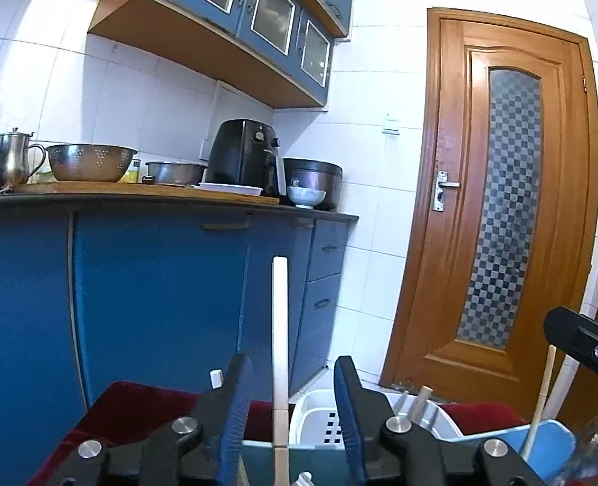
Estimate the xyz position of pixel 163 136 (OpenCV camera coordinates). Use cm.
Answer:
(-49.6, -40.8, 109.3)

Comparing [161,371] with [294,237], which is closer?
[161,371]

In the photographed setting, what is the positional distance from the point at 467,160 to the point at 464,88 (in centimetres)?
35.5

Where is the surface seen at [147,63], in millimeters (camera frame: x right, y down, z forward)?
(-530, -661, 942)

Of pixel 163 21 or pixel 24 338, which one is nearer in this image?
pixel 24 338

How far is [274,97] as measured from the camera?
1.468 metres

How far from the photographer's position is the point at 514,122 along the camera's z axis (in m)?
1.152

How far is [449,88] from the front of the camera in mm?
1271

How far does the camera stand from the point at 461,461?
0.196ft

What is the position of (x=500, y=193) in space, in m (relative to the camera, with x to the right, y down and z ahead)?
(0.869, -0.240, 1.206)

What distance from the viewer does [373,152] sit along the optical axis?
1.457m

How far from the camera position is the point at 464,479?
5.6 centimetres

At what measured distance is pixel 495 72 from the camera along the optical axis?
1.168 metres

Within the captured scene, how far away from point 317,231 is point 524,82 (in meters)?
1.224

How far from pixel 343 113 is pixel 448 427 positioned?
5.004 ft

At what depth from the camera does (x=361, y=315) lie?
59.60 inches

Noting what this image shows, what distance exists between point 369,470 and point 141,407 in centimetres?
33.9

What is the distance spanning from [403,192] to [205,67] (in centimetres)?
99.7

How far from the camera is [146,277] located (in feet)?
1.814

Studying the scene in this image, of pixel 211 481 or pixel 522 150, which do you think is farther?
pixel 522 150

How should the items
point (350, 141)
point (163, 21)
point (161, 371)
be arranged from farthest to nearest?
1. point (350, 141)
2. point (163, 21)
3. point (161, 371)

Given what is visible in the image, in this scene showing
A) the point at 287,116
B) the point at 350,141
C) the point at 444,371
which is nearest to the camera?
the point at 444,371

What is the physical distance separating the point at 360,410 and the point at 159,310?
592mm
